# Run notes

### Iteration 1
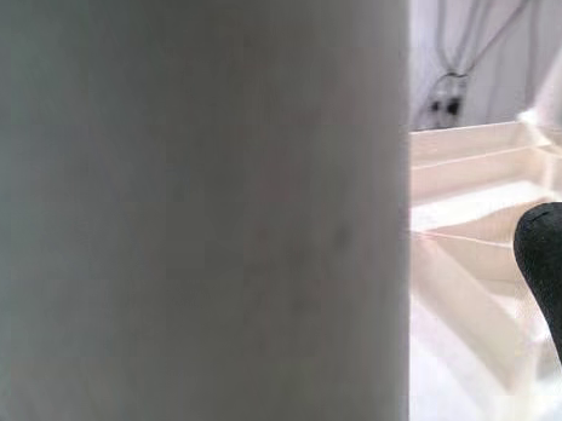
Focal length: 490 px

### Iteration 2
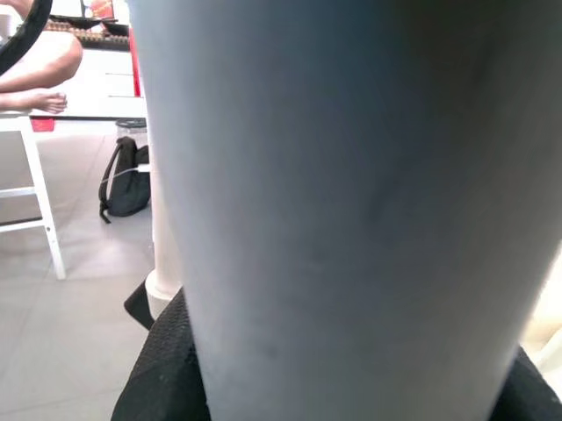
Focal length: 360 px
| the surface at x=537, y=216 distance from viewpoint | 51 mm. |
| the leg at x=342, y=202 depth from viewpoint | 47 mm. |
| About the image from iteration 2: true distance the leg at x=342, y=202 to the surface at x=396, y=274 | 13 mm. |
